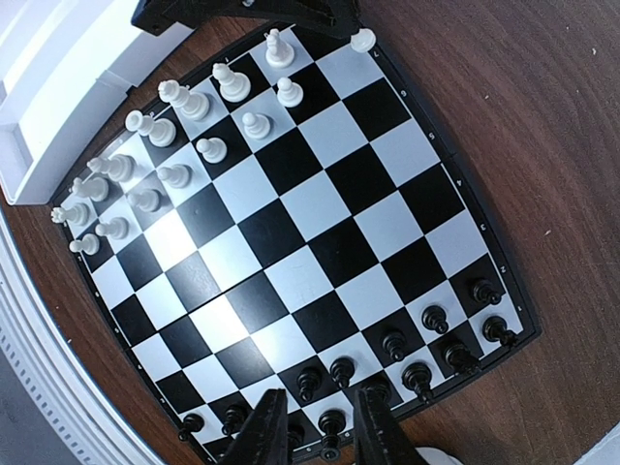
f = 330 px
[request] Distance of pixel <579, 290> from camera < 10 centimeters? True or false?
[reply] False.
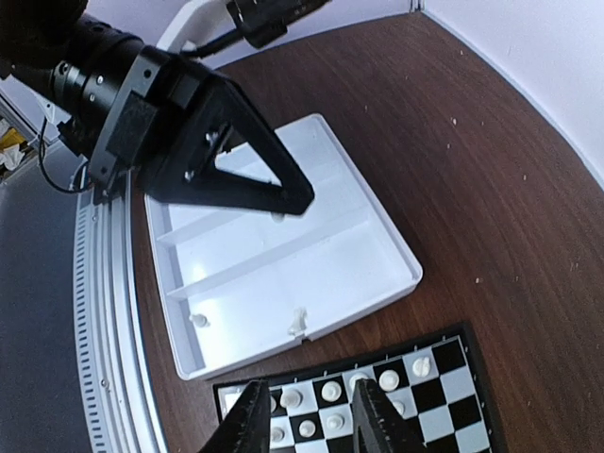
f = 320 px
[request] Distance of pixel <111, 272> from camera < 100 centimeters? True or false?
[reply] True.
